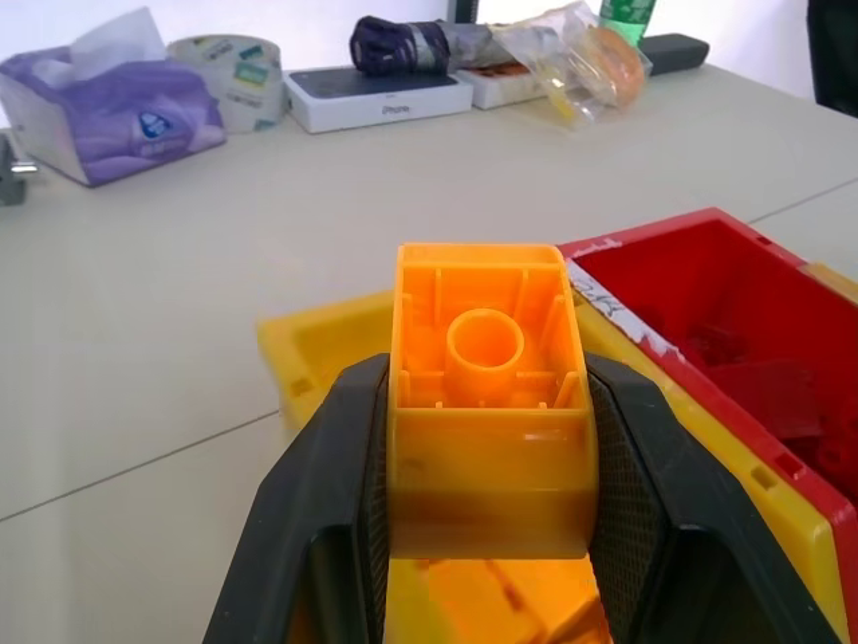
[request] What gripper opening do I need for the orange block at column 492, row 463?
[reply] Approximately 3.0cm
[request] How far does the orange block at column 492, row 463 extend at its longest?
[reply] Approximately 5.5cm
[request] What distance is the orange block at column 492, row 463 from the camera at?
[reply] Approximately 7.7cm
